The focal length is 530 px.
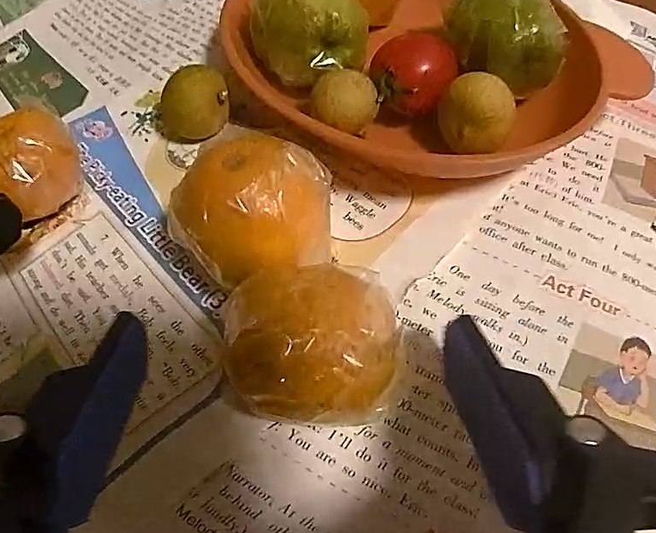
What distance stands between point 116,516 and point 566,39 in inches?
8.01

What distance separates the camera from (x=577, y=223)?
0.155m

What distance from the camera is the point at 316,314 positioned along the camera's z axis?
0.108 m

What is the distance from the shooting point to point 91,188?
0.570 feet

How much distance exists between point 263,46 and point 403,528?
6.30 inches

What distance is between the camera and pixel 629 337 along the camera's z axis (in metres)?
0.132

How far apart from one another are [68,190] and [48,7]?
0.180m

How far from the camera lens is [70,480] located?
6.9 centimetres

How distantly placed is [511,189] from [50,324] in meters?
0.151

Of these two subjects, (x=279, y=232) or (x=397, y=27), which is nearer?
(x=279, y=232)

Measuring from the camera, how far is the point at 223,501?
0.116m

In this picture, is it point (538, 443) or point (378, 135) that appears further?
point (378, 135)

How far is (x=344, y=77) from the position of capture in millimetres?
159

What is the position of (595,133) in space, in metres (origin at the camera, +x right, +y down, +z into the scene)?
(0.103, -0.047, 0.179)

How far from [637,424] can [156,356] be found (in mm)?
131

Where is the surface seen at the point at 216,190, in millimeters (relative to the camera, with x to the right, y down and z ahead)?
(-27, -18, 125)

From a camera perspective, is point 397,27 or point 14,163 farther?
point 397,27

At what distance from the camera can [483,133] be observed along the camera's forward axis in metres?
0.154

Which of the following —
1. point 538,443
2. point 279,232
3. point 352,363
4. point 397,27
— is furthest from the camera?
point 397,27

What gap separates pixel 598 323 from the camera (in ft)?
0.446

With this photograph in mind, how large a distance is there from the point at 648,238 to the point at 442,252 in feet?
0.234

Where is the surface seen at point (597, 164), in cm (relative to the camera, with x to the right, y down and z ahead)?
(9.6, -3.3, 16.8)

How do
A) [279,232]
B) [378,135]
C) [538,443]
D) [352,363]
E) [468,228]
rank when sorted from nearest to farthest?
1. [538,443]
2. [352,363]
3. [279,232]
4. [468,228]
5. [378,135]
